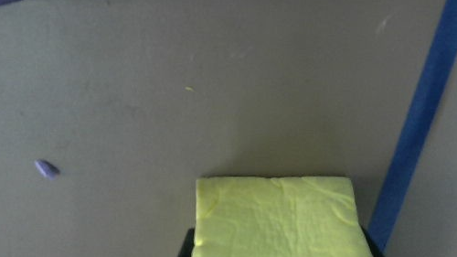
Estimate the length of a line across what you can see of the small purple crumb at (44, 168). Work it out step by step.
Real span ≈ 1.0 cm
Endpoints: (33, 163), (58, 175)
Span in pixels = √((58 - 33)² + (175 - 163)²) = 28 px
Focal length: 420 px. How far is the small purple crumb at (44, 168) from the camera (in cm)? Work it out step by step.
Distance from the camera = focal length · real span / span in pixels = 420 · 1.0 / 28 = 15.0 cm
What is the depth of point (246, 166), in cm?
16.5
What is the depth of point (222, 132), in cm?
16.0
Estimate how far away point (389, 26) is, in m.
0.15
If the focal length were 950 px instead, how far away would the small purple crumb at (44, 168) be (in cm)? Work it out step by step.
Distance from the camera = focal length · real span / span in pixels = 950 · 1.0 / 28 = 33.9 cm
